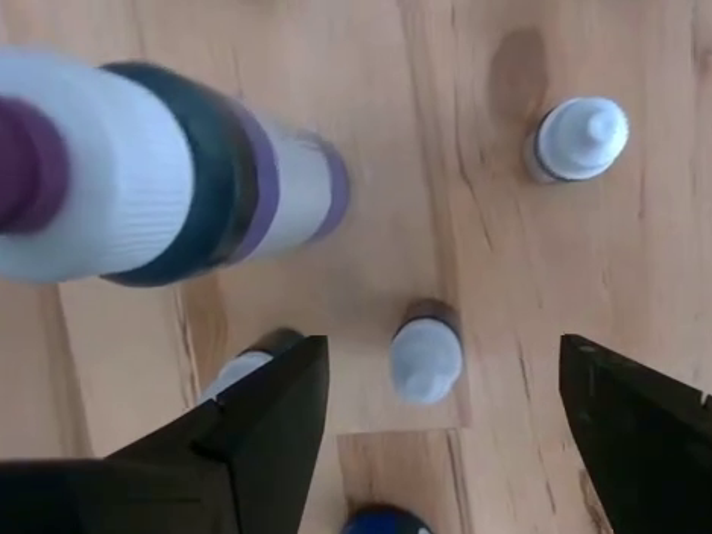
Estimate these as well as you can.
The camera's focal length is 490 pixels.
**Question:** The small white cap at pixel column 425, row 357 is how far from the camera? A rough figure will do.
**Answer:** 12 cm.

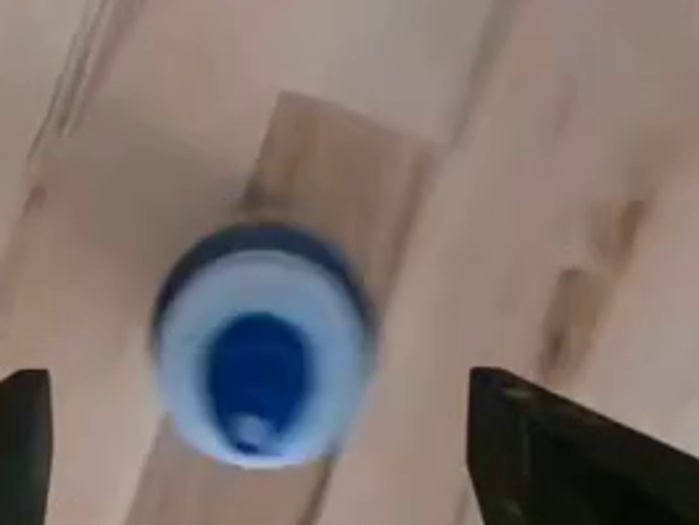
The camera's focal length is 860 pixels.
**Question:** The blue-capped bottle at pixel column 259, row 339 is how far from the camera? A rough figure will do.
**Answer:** 11 cm.

